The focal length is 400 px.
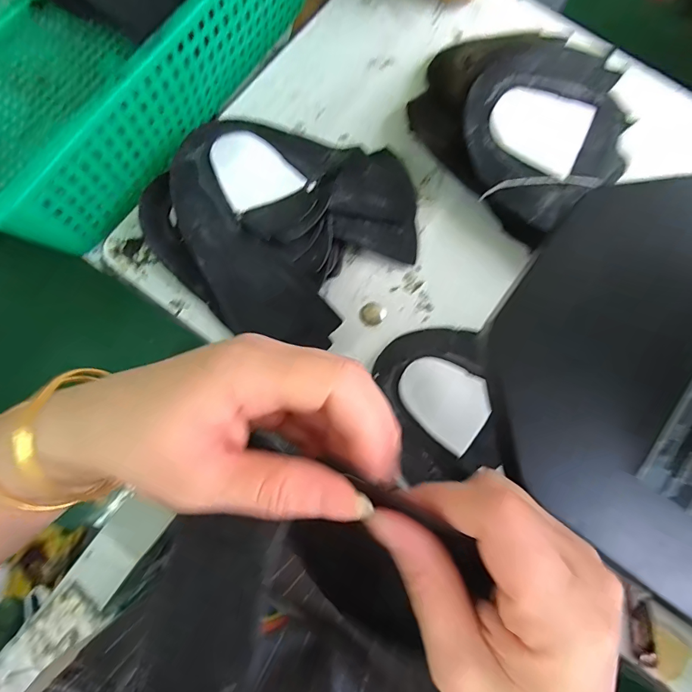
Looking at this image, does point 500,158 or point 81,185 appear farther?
point 500,158

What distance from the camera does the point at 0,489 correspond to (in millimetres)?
185

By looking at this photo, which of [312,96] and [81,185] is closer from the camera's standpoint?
[81,185]

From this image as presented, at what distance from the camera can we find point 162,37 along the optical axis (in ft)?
1.069

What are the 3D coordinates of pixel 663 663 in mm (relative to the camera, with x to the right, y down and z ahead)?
(273, 273, 347)

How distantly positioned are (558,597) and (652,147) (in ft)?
1.750

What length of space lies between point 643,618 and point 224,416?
0.422m

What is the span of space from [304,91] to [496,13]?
0.831 ft

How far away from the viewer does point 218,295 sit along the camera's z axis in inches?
14.37

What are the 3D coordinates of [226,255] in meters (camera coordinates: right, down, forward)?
(-0.105, -0.080, 0.354)

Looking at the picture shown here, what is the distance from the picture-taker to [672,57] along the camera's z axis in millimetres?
1545

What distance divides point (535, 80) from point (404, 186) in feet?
0.502

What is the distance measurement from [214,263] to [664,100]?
52.8 cm

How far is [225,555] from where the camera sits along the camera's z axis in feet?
0.484

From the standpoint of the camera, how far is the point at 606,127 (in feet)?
1.266

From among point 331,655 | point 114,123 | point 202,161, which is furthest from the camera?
point 202,161

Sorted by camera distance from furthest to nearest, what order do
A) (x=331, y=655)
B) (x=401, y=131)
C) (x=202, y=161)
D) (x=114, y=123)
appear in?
(x=401, y=131), (x=202, y=161), (x=114, y=123), (x=331, y=655)

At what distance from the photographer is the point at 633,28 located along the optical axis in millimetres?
1550

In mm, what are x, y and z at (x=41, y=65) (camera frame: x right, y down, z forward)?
(-372, -343, 492)

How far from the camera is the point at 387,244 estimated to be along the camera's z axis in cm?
40.8

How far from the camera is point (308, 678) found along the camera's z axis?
184 millimetres

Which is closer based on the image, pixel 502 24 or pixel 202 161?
pixel 202 161

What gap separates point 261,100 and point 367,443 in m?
0.440
